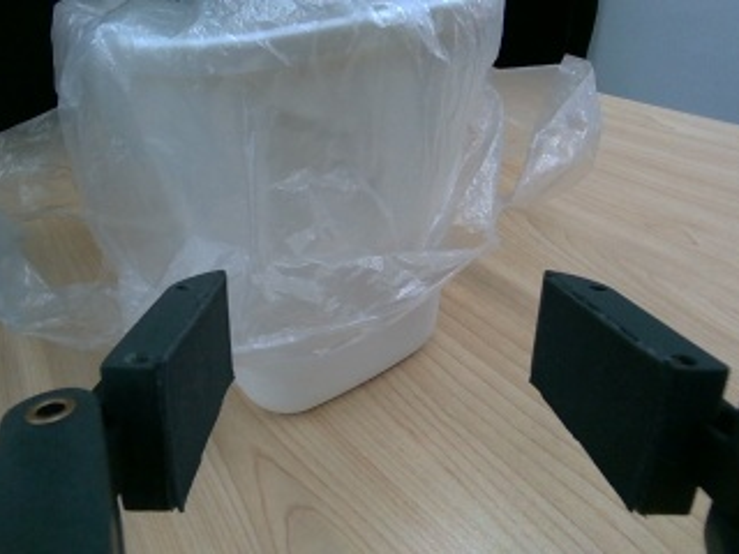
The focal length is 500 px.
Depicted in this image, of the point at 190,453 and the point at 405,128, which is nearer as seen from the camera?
the point at 190,453

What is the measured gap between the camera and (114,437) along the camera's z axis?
0.210ft

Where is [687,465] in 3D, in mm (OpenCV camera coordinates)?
(44, 26, 73)

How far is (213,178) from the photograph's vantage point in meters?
0.135

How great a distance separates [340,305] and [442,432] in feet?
0.268

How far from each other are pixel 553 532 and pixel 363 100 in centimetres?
15.8

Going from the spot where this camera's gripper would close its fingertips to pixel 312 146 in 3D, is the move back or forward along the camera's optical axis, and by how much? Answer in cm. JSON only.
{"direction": "forward", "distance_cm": 2.4}

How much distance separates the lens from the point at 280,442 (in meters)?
0.210

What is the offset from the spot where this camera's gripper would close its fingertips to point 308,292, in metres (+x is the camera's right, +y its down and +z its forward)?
(-0.021, -0.002, 0.044)

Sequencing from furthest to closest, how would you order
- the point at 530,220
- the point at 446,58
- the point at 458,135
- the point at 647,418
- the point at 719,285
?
the point at 530,220 > the point at 719,285 > the point at 458,135 > the point at 446,58 > the point at 647,418

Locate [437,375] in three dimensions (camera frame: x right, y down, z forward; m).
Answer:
(0.031, 0.046, 0.238)

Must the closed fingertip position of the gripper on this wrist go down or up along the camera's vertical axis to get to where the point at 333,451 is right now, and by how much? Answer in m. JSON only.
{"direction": "down", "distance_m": 0.065}

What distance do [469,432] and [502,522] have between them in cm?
3.8

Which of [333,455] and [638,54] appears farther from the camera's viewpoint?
[638,54]

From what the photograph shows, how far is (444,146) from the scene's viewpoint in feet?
0.536

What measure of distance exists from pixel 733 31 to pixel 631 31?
0.285 metres

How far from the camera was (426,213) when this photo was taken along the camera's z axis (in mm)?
175

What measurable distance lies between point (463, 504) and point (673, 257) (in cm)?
21.0

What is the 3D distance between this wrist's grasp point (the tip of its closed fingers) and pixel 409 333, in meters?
0.126

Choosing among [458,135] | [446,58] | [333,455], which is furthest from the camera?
[333,455]

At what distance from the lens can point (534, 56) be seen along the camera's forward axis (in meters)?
1.487

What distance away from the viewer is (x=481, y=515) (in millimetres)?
184

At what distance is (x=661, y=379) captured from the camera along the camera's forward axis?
70mm

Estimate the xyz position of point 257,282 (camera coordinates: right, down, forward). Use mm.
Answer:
(-34, 2, 150)

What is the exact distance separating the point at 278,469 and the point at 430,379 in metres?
0.080

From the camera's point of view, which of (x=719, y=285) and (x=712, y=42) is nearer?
(x=719, y=285)

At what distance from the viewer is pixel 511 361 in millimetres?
244
